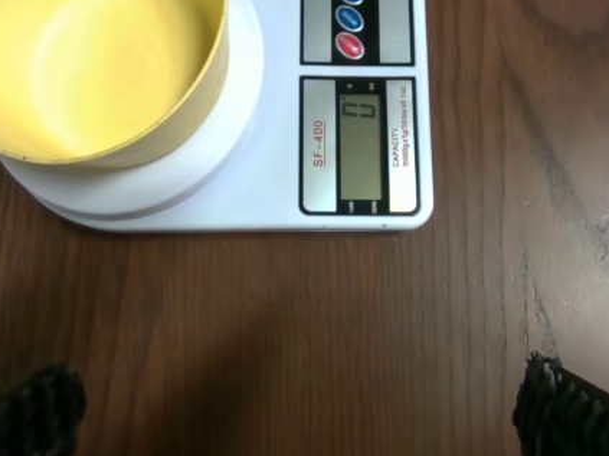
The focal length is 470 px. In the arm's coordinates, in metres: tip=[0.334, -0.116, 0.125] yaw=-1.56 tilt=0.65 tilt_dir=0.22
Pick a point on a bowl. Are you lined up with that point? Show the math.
Bowl: pixel (75, 59)
Going straight down, the gripper lands at: (341, 344)
Offset right in the image ≈ -0.120 m
Offset up in the image ≈ 0.129 m
Image right, in the arm's axes = (cos(yaw), sin(yaw)) = (cos(-1.56), sin(-1.56)) = (0.011, -1.000)
Image up, in the arm's axes = (-sin(yaw), cos(yaw)) = (1.000, 0.011)
Move = offset right × image right + offset up × image up = -0.120 × (0.011, -1.000) + 0.129 × (1.000, 0.011) = (0.128, 0.121) m
Goal = tip + move = (0.334, -0.116) + (0.128, 0.121) = (0.462, 0.005) m
Length of the move = √(0.128² + 0.121²) = 0.176 m
Lined up (within 0.02 m)? 0.176 ≥ 0.02, so no
